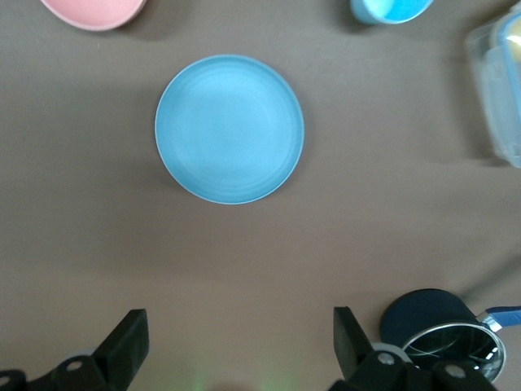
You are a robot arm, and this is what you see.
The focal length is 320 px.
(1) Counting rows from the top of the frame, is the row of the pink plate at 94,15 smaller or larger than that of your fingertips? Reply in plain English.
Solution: The row number is smaller for the pink plate at 94,15.
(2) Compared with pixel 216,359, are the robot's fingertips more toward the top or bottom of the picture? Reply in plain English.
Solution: The robot's fingertips are closer to the top edge than pixel 216,359.
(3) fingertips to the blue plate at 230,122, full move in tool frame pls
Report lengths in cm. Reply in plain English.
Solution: 3.0 centimeters to the left, 13.0 centimeters up and 29.1 centimeters forward, relative to the hand.
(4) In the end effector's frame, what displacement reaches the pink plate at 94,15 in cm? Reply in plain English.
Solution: Estimate: 18.5 centimeters to the left, 24.8 centimeters up and 23.7 centimeters forward.
